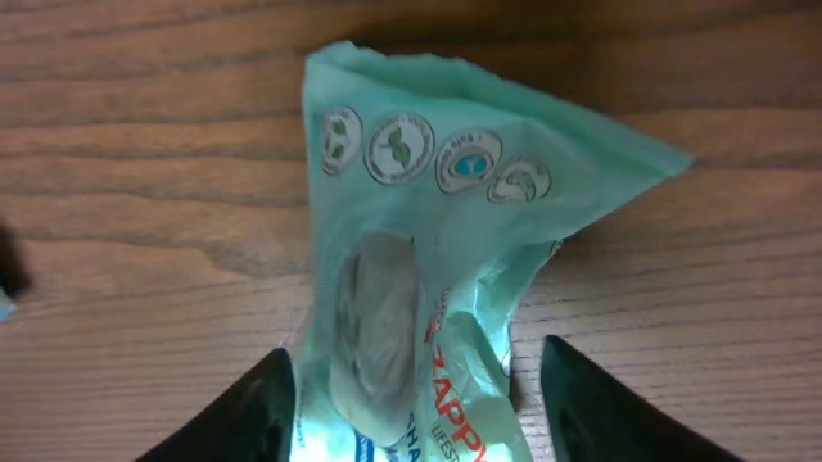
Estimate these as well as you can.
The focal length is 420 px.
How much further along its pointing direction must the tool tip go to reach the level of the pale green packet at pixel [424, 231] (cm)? 0.7 centimetres.
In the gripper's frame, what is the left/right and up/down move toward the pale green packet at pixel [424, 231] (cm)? Right 0.4 centimetres, up 3.5 centimetres.
